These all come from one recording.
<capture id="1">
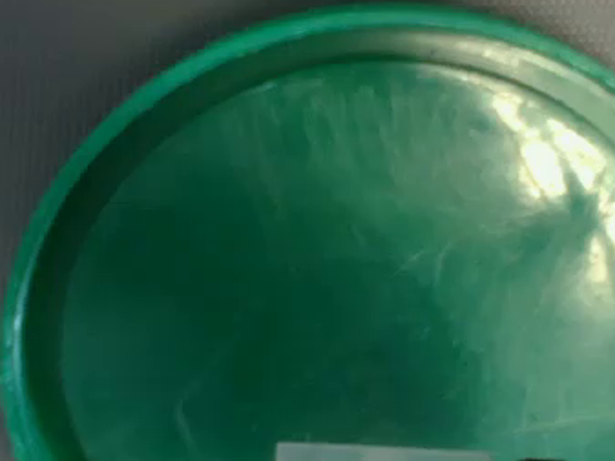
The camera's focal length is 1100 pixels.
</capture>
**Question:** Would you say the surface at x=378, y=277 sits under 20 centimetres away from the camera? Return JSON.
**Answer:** {"result": true}

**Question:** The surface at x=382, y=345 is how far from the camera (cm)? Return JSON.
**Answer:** {"result_cm": 14.4}

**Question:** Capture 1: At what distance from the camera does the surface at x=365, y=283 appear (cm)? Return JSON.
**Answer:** {"result_cm": 14.1}

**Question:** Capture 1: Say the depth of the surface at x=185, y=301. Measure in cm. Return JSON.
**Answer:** {"result_cm": 14.2}

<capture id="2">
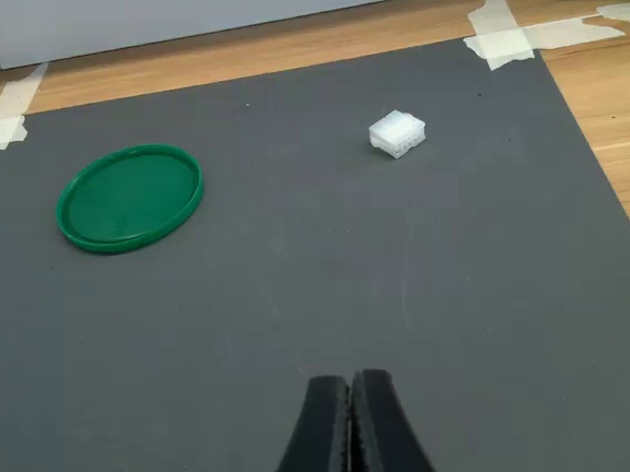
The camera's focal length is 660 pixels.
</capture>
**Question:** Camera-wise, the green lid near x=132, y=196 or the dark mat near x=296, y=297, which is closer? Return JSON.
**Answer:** {"result": "dark mat"}

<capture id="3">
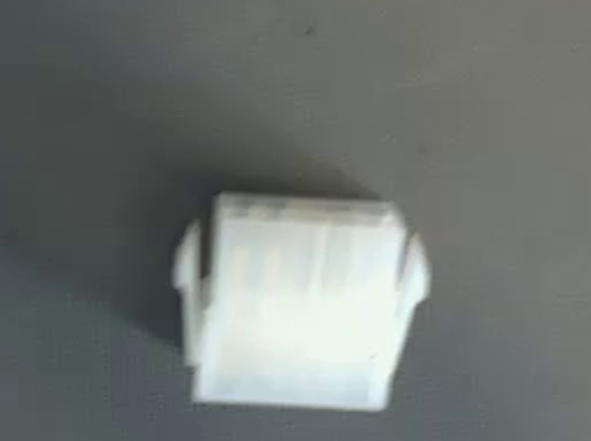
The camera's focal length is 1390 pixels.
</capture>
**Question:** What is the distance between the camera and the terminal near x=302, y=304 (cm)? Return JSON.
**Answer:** {"result_cm": 17.1}

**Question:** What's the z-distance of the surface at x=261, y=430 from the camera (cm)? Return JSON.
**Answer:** {"result_cm": 18.9}

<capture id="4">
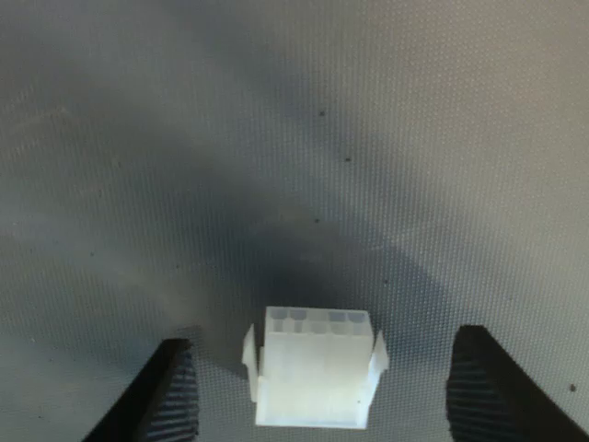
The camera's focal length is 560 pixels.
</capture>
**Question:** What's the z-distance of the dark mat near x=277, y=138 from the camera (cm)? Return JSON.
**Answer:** {"result_cm": 10.8}

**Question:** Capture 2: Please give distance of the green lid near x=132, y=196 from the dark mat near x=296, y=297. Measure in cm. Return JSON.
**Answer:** {"result_cm": 14.0}

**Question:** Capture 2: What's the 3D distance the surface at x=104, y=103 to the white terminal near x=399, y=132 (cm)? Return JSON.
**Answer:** {"result_cm": 22.8}

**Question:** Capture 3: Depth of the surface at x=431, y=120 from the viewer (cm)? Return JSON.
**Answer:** {"result_cm": 17.8}

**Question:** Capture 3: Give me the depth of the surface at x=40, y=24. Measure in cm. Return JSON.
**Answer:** {"result_cm": 16.8}

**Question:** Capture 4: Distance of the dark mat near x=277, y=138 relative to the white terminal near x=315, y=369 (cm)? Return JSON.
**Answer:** {"result_cm": 4.8}

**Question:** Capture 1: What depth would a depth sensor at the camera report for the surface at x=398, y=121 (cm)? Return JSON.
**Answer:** {"result_cm": 13.3}

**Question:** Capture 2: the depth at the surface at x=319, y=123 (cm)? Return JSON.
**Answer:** {"result_cm": 42.6}

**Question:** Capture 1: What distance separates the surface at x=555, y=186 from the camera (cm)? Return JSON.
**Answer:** {"result_cm": 13.5}

